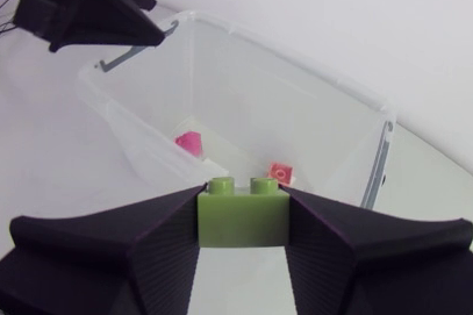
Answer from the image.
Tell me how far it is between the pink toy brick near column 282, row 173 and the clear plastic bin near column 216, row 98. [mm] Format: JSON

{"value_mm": 142}

